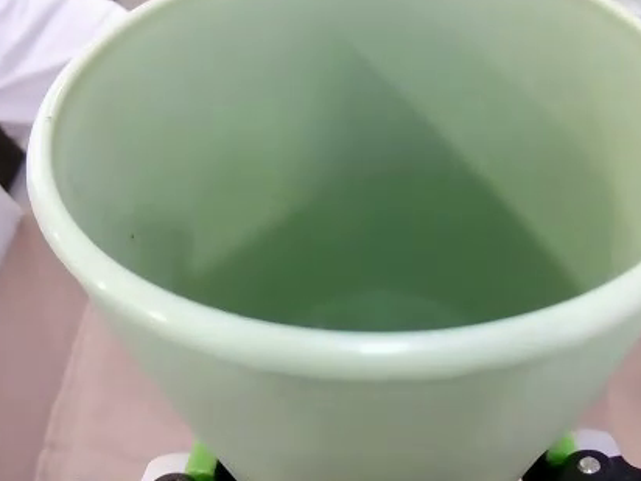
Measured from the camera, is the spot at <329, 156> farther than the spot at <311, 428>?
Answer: Yes
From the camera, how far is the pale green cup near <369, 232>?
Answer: 141 millimetres
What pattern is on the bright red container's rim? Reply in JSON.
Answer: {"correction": "The container is pale green, not bright red", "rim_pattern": "none, it is plain"}
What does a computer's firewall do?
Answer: Filters network traffic
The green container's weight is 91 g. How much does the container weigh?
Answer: 91 g
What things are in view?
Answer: A large pale green cup-like container, parts of a green, black and white gripper, a pinkish-beige surface and some white material.
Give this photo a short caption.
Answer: Looking into a pale green container
